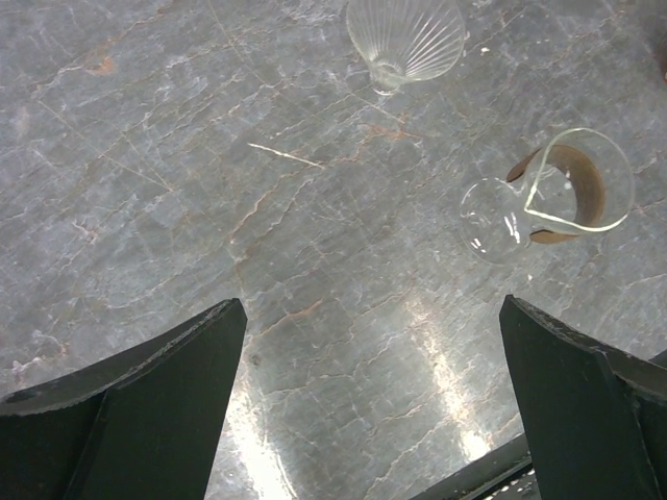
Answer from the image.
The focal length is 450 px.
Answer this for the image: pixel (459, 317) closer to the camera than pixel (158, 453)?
No.

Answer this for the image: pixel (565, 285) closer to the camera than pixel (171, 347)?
No.

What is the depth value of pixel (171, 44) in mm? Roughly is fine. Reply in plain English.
That's 407 millimeters.

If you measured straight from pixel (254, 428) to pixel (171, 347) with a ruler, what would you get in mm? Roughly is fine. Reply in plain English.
My estimate is 292 millimeters.

